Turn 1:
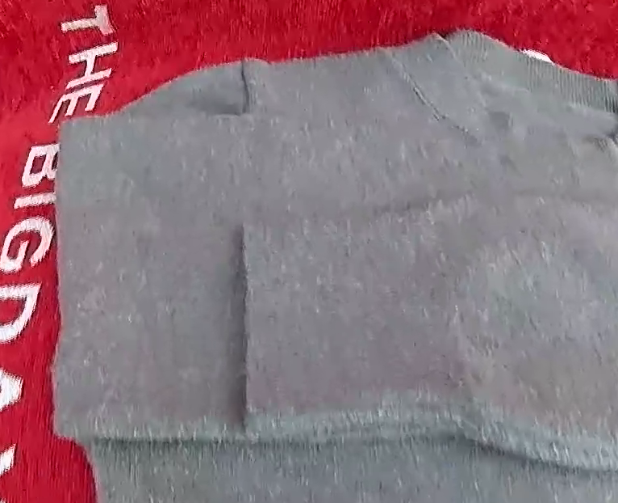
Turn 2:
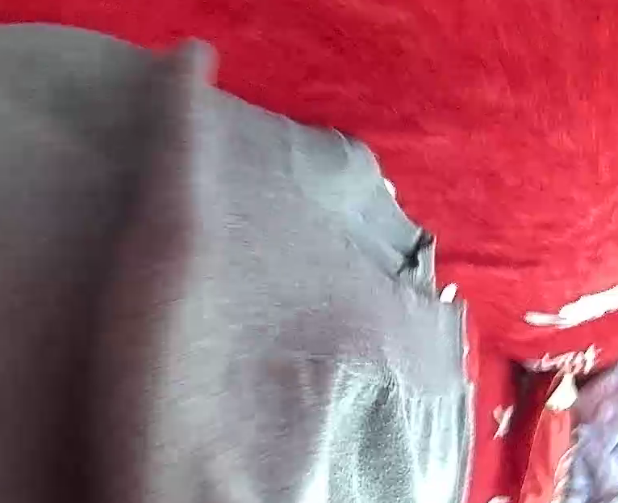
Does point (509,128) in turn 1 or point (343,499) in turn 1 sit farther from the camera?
Point (509,128) in turn 1
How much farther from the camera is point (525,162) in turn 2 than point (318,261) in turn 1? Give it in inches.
2.9 inches
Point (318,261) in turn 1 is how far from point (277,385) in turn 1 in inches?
2.0 inches
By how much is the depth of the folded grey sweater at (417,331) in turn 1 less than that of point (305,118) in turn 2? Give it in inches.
2.4 inches
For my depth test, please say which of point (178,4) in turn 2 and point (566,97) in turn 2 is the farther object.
Point (566,97) in turn 2
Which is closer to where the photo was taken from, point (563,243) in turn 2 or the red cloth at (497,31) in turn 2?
The red cloth at (497,31) in turn 2
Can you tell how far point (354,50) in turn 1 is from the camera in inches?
10.3 inches
